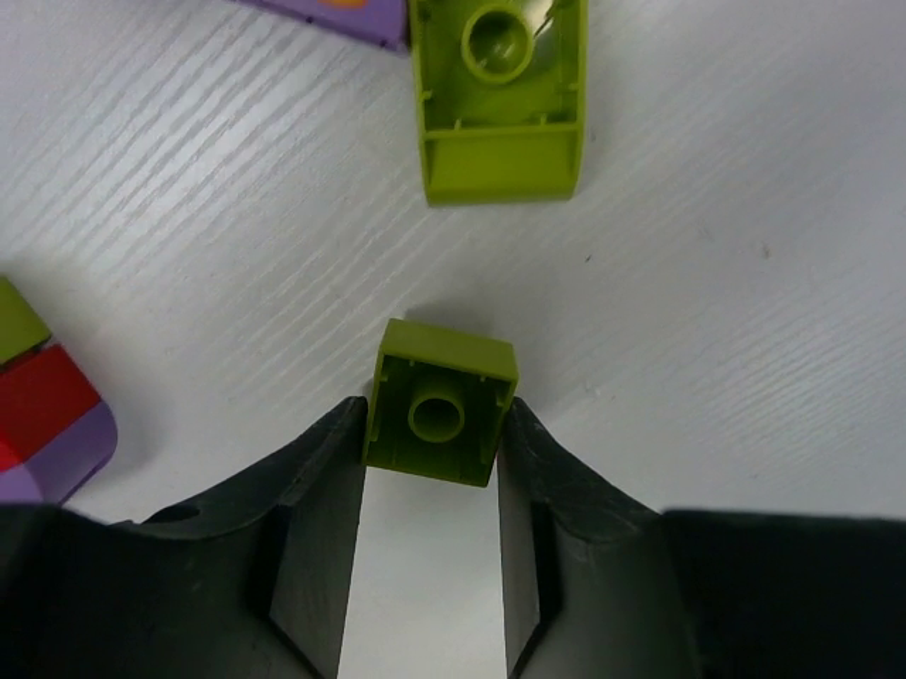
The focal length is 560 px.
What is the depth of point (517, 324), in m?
0.141
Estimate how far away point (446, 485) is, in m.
0.162
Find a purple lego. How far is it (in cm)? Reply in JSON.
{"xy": [54, 473], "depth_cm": 13.5}
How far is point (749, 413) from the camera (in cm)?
15.0
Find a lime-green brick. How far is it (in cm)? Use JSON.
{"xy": [445, 382], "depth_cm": 13.6}
